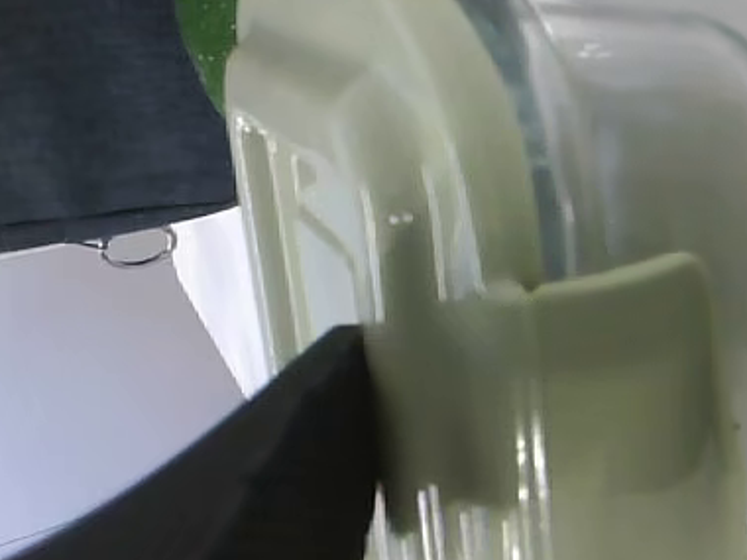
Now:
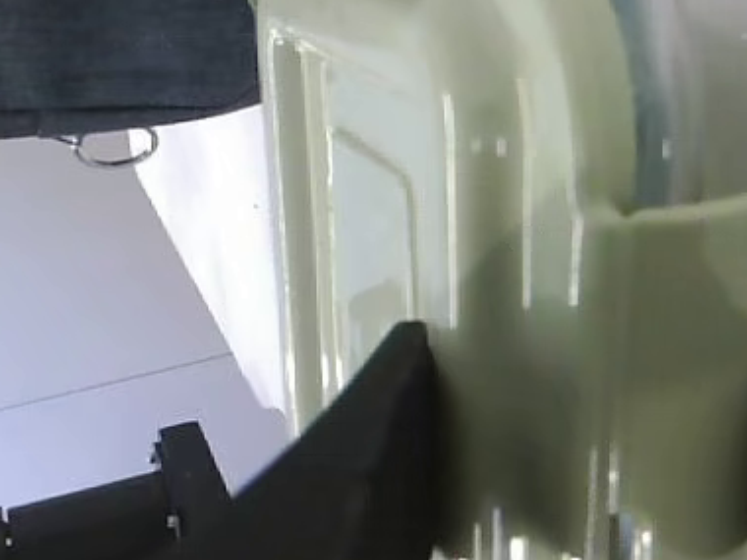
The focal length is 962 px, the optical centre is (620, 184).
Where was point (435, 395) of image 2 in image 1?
on the gripper
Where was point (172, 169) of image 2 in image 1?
[203, 263]
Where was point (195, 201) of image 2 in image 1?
[224, 291]
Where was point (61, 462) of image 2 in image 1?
out of view
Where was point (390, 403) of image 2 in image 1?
on the gripper
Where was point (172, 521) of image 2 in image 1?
out of view
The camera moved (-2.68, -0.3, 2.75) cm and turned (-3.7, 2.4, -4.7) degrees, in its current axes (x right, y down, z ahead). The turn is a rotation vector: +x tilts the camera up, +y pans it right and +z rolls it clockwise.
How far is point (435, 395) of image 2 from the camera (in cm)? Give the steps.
Same point in image 1: it moves with the camera, so can't triangulate
Estimated depth ≈ 10.4 cm
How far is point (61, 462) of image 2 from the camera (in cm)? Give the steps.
Same point in image 1: out of view, so can't triangulate
Estimated depth ≈ 119.9 cm
